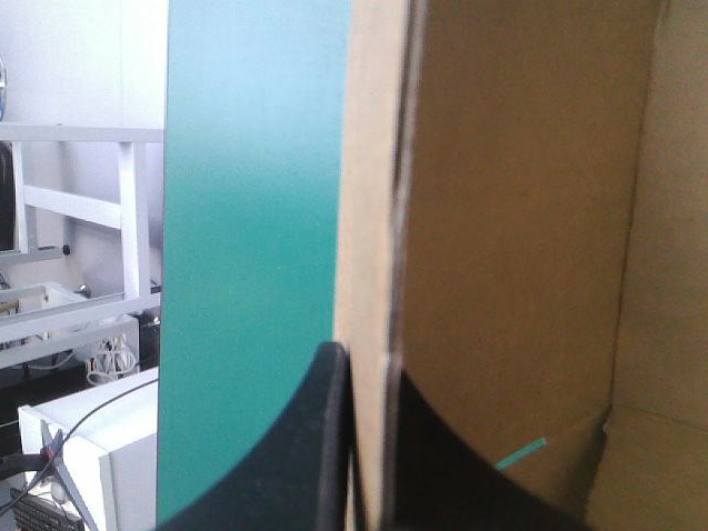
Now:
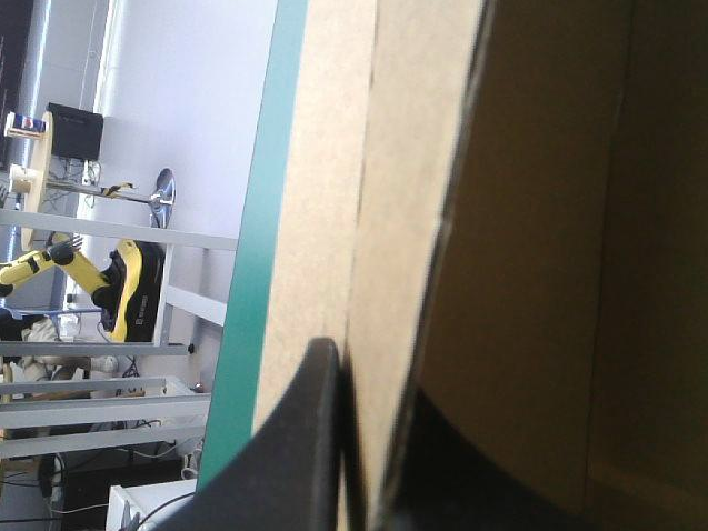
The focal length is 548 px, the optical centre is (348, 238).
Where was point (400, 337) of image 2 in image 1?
moved
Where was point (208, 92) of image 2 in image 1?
out of view
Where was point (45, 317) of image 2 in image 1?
out of view
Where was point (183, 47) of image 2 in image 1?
out of view
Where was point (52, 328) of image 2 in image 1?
out of view
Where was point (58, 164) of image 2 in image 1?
out of view
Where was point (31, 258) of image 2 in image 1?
out of view
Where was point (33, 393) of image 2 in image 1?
out of view
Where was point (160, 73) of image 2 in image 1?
out of view
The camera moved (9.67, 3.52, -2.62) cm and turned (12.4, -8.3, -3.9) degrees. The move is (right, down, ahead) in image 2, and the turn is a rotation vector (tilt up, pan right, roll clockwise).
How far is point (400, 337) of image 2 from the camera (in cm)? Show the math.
Match in image 1: it moved, so can't triangulate
Depth ~ 7.5 cm
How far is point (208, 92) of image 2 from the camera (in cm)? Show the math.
Match in image 1: out of view, so can't triangulate
Depth ~ 207.0 cm
